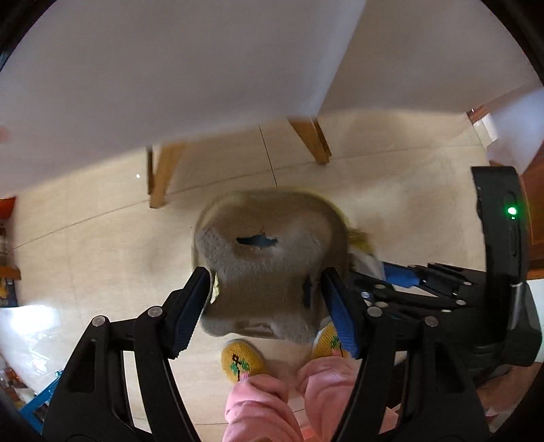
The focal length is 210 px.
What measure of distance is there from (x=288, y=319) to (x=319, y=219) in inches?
2.16

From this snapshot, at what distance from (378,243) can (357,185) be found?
7.85 inches

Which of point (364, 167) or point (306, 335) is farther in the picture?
point (364, 167)

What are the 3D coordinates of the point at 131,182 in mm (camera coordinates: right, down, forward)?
(-443, -104, 574)

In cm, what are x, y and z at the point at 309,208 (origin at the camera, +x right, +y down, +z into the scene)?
(2.1, -0.3, 10.6)

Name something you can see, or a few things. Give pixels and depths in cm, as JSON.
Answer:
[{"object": "brown pulp tray", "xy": [268, 251], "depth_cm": 10.2}]

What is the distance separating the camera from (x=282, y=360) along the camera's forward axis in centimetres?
48.0

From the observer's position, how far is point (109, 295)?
0.495m

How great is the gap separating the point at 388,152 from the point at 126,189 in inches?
36.72

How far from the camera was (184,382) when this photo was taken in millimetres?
463

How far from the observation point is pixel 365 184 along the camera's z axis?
634 millimetres

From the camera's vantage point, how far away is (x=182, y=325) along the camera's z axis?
72 mm

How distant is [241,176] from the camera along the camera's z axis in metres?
0.612

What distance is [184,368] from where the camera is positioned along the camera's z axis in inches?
18.75

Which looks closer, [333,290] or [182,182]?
[333,290]

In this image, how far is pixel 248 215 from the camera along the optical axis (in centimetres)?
10.5

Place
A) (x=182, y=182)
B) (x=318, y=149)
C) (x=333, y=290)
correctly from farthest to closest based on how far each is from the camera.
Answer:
(x=182, y=182) → (x=318, y=149) → (x=333, y=290)

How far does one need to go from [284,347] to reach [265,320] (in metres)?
0.508
